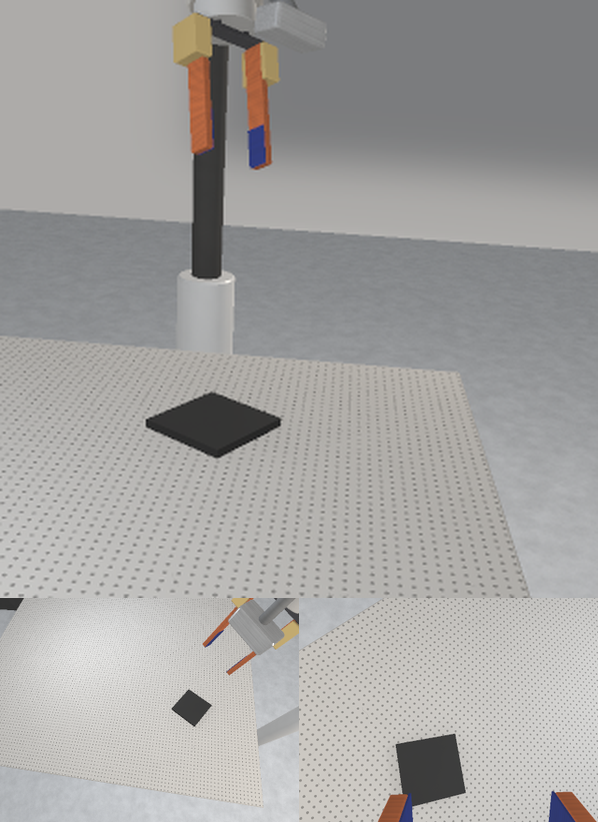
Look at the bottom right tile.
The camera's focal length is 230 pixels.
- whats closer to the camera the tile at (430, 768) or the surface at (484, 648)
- the tile at (430, 768)
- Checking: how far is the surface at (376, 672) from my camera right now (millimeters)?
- around 369 millimeters
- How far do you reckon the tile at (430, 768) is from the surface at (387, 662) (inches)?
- around 7.3 inches
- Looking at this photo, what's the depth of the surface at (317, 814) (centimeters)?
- around 32.0 centimeters
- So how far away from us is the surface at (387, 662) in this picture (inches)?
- around 14.8 inches
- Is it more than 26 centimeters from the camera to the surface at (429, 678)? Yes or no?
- yes
